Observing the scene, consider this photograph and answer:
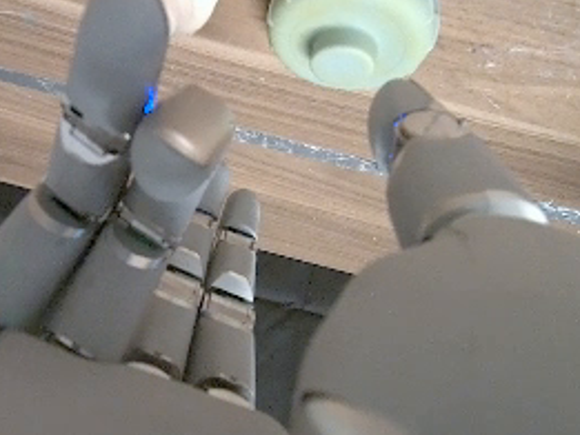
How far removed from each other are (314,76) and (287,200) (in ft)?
0.67

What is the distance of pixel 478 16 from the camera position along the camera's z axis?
0.21 metres

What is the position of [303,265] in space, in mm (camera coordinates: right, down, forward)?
(10, 50, 565)

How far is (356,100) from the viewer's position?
26.9 centimetres

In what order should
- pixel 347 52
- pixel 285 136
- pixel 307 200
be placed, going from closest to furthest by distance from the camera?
pixel 347 52
pixel 285 136
pixel 307 200

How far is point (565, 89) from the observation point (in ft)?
0.79

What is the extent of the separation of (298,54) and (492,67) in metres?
0.09

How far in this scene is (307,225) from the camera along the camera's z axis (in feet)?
1.49

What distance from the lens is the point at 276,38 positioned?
204mm

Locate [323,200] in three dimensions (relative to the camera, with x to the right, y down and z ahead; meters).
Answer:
(0.022, -0.011, 0.400)

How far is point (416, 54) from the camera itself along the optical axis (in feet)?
0.66

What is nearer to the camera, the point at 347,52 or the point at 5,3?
the point at 347,52

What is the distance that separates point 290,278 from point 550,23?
15.18 inches

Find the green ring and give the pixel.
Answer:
[352,12]

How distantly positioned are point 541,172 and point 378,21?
6.47 inches

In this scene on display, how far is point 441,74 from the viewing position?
0.24 metres

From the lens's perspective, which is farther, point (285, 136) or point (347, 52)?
point (285, 136)

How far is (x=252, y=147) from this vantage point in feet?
1.09
